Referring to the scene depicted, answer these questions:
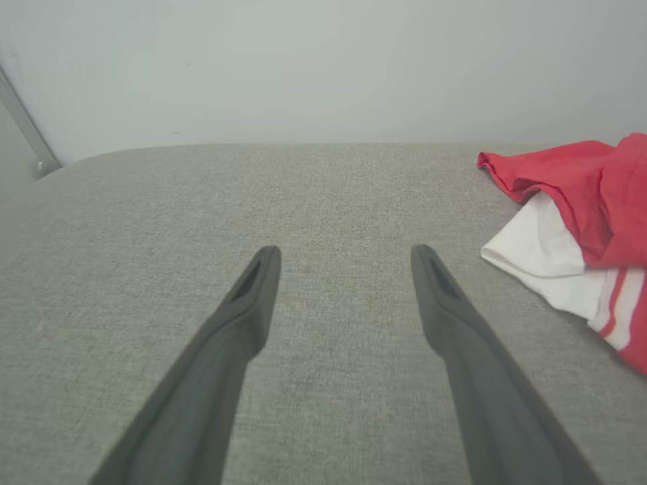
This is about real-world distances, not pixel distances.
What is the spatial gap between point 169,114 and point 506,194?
56.7 centimetres

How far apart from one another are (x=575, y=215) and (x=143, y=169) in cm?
37.4

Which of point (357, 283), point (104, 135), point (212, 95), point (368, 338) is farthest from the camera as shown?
point (104, 135)

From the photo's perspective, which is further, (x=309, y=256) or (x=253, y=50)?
(x=253, y=50)

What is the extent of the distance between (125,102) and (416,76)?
0.49 m

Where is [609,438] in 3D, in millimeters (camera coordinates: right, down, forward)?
(110, 77, 115)

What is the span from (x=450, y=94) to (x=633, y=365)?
0.46 metres

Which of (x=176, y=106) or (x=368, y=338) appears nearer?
(x=368, y=338)

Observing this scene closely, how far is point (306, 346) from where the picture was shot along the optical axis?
6.42 inches

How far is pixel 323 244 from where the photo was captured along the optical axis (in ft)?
0.71

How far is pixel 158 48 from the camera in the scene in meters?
0.52

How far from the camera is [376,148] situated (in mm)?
333

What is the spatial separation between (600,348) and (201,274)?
0.707 feet

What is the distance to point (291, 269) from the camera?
0.669 ft

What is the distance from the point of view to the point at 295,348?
0.16 metres

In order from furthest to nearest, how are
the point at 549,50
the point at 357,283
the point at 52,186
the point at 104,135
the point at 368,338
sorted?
1. the point at 104,135
2. the point at 549,50
3. the point at 52,186
4. the point at 357,283
5. the point at 368,338

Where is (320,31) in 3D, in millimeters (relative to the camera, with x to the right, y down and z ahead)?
(-5, -300, 460)

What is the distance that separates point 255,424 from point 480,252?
14.9cm

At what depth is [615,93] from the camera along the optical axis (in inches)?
17.10

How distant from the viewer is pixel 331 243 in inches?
8.58

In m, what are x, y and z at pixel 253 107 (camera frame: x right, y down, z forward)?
(-0.115, -0.224, 0.554)

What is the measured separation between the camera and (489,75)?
0.45m

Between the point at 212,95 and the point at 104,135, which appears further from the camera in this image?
the point at 104,135
